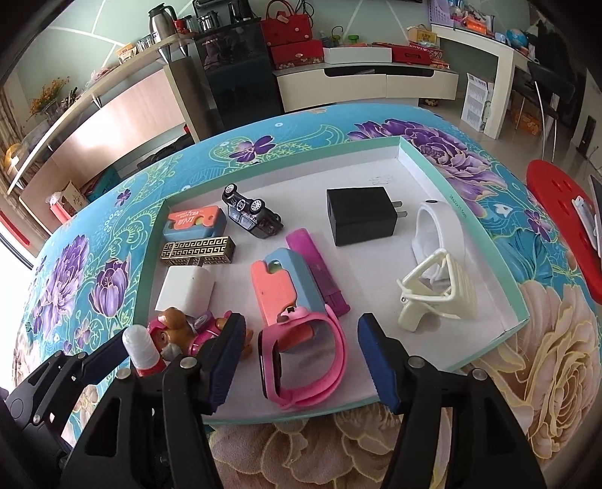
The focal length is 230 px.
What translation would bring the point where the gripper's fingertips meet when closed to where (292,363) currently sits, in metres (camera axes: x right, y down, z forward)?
(-0.006, 0.033, 0.013)

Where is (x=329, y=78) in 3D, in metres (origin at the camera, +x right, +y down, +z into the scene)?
(0.160, -0.971, 0.959)

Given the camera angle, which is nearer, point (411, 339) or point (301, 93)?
point (411, 339)

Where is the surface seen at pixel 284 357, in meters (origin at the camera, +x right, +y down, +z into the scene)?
(-0.010, 0.067, 0.146)

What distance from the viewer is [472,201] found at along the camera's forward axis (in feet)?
0.613

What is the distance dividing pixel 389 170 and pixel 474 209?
0.338ft

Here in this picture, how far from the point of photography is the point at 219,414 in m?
0.128

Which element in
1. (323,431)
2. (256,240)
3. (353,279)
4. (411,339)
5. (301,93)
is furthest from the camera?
(301,93)

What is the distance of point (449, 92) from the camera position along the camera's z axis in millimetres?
1073

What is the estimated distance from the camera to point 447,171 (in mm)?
216

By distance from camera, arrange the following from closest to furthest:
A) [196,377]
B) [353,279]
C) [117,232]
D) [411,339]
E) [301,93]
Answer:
1. [196,377]
2. [411,339]
3. [353,279]
4. [117,232]
5. [301,93]

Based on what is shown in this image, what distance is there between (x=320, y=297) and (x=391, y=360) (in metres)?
0.070

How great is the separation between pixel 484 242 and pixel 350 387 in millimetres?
148

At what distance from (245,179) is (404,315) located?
0.205m

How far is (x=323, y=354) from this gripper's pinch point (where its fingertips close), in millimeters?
33

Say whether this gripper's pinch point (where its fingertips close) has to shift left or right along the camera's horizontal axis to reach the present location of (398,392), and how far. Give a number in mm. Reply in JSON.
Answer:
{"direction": "right", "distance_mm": 31}

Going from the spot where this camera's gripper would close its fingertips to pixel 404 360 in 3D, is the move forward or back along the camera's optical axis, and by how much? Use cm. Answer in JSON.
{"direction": "back", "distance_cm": 5.5}

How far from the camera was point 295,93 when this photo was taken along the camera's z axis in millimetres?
1006

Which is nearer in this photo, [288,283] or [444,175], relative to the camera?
[288,283]

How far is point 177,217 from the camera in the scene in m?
0.219

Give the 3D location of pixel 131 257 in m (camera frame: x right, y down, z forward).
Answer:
(-0.211, -0.001, 0.233)

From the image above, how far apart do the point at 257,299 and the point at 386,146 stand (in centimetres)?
21.6

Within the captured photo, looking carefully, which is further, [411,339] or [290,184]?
[290,184]

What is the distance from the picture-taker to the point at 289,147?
28.2 centimetres

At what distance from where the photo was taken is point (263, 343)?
0.114 metres

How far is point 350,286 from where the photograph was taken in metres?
0.166

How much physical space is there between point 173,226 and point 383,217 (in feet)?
0.679
